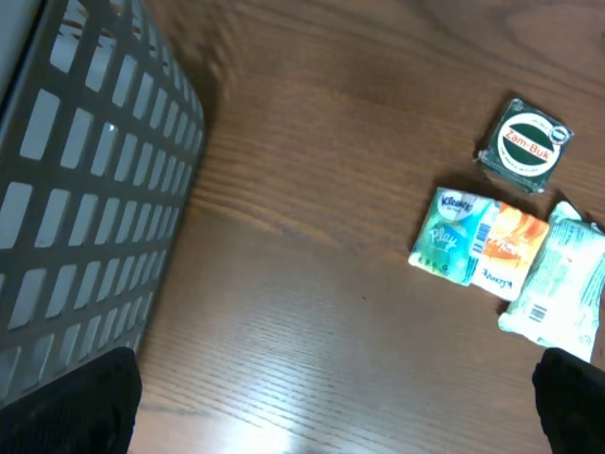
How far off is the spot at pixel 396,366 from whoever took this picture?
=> ~0.372 metres.
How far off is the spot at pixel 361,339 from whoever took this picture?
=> ~0.375 metres.
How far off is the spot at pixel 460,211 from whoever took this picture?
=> ~0.335 metres.
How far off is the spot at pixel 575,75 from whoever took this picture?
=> ~0.366 metres.
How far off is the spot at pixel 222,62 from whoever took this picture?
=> ~0.398 metres.
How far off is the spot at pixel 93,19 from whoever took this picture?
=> ~0.176 metres.
